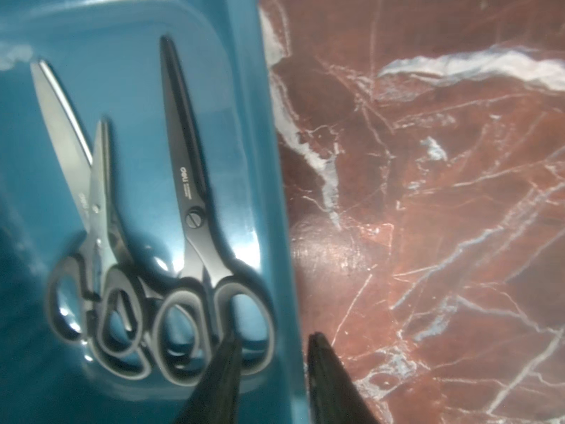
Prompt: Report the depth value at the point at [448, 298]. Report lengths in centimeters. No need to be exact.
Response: 15 centimeters

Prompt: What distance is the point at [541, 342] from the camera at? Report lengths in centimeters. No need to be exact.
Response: 16 centimeters

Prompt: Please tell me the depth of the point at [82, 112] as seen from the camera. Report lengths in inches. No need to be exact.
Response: 4 inches

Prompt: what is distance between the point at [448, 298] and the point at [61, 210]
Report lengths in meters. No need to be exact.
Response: 0.23 meters

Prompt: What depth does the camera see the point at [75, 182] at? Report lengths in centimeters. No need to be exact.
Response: 12 centimeters

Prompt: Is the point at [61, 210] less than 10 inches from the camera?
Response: yes

